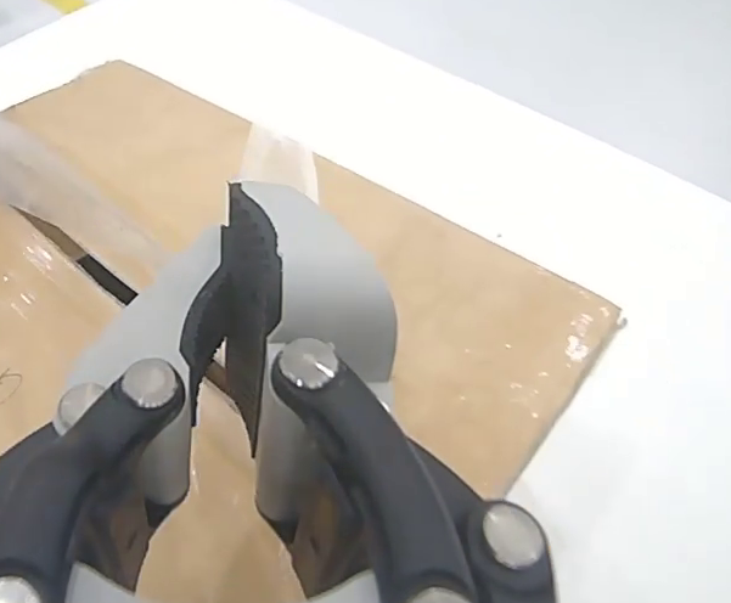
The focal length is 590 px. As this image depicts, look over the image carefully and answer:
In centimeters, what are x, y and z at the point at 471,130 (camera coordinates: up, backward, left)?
(15.5, -54.7, -9.3)

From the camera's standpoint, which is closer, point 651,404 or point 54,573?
point 54,573

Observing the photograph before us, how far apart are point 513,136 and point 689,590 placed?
14.02 inches

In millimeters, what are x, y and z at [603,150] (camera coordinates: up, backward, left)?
(129, -531, -200)

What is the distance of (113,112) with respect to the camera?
301 millimetres

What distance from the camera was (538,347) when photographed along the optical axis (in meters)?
0.228

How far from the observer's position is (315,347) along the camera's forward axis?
0.297 ft

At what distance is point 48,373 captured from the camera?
0.210m

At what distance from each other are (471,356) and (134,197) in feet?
0.551

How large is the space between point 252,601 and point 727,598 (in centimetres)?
28.2

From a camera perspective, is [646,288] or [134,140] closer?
[134,140]

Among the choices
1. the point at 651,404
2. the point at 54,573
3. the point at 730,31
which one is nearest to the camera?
the point at 54,573

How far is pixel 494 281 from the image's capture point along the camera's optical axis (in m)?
0.244

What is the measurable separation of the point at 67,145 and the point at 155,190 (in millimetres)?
67

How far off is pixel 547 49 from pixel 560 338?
5.431 ft

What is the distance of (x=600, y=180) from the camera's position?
0.513 metres

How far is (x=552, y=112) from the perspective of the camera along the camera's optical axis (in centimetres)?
150.6

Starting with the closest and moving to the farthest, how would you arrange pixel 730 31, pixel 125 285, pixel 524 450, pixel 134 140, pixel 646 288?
pixel 524 450 < pixel 125 285 < pixel 134 140 < pixel 646 288 < pixel 730 31

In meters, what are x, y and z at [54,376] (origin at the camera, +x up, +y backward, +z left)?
(-0.031, -0.209, 0.120)

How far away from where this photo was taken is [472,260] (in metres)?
0.249

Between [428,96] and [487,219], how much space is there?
0.164 metres

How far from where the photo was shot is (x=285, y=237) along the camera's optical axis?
0.104m

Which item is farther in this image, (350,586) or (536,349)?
(536,349)
